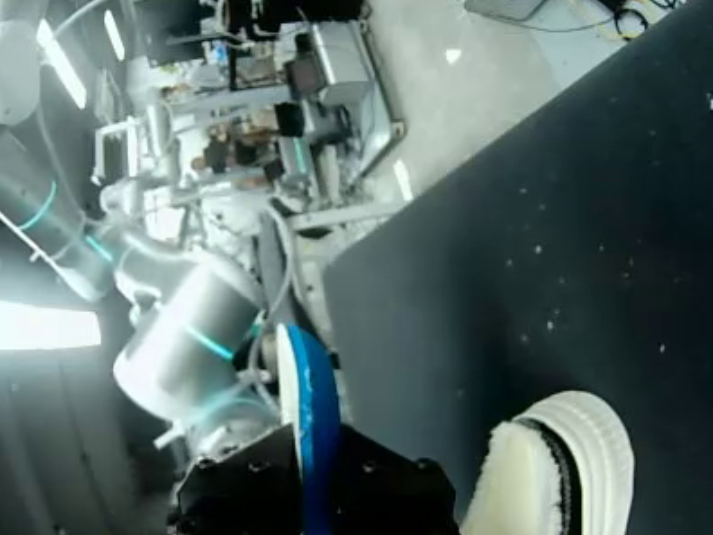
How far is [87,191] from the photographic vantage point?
4108 millimetres

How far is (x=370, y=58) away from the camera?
1764 mm

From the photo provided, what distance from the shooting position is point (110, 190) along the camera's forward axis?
1.240 meters

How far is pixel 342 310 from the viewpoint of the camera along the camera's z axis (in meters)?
0.621

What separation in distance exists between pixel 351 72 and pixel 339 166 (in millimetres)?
955

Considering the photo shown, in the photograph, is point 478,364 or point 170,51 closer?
point 478,364

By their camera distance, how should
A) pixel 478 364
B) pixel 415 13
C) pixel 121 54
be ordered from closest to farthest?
pixel 478 364
pixel 415 13
pixel 121 54

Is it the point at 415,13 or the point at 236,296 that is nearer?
the point at 236,296

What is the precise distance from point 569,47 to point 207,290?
941 millimetres

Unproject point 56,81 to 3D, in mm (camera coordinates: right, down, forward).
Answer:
(-3433, -2321, 3060)

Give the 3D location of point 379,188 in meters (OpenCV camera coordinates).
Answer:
(0.135, -0.456, 2.169)

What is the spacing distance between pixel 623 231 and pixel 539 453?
0.104 m

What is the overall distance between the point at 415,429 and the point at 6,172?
578 mm

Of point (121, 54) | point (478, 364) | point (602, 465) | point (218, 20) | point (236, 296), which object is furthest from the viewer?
point (121, 54)

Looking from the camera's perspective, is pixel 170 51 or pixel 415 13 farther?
pixel 170 51

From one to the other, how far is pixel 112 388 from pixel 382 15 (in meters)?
5.031

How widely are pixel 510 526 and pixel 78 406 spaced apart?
4.548 meters

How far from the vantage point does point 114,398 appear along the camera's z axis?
13.274ft

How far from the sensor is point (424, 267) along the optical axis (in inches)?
13.01

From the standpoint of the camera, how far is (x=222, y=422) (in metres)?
0.307

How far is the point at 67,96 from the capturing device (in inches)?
131.61

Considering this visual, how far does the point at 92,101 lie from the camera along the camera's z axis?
387.9 centimetres

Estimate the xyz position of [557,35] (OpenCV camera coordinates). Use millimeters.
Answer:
(511, -577, 717)
